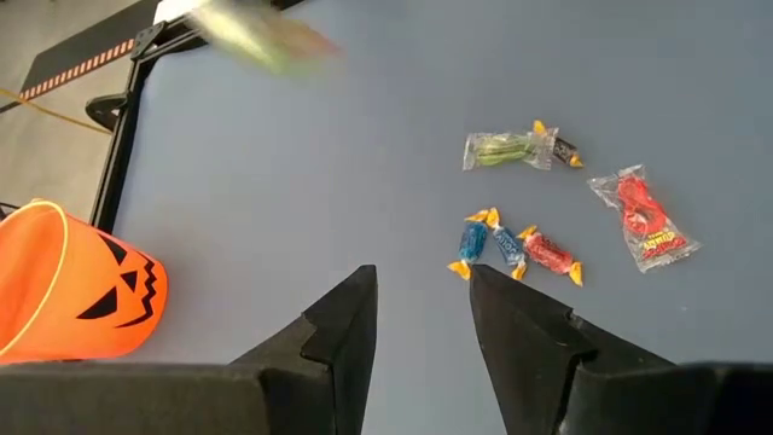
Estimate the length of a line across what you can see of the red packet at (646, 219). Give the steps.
Physical size ≈ 7.5 cm
Edge pixels: (618, 172), (672, 262)
Size in the image = √((672 − 618)² + (262 − 172)²) = 105 px
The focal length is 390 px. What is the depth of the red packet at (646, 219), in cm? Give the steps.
Distance = focal length × physical size / size in the image = 390 × 7.5 / 105 = 27.9 cm
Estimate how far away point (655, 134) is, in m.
0.300
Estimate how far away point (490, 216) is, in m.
0.316
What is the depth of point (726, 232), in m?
0.257
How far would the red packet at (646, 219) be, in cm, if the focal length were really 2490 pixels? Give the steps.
Distance = focal length × physical size / size in the image = 2490 × 7.5 / 105 = 177.9 cm
